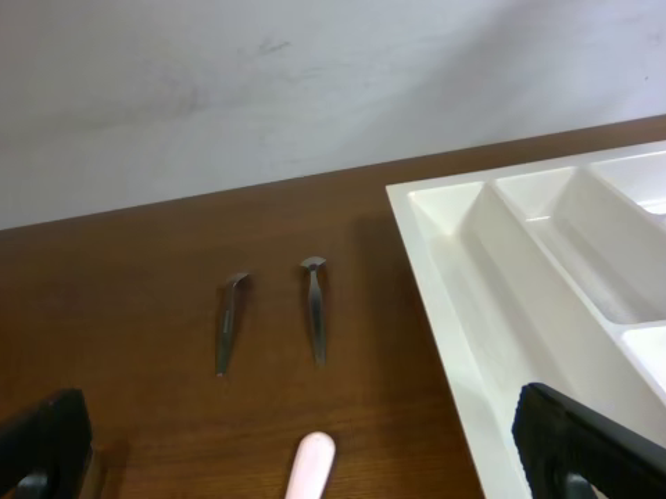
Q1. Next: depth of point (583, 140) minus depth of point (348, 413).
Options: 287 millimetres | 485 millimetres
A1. 287 millimetres

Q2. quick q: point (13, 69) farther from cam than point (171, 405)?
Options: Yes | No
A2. Yes

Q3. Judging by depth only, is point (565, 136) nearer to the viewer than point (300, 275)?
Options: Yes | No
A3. No

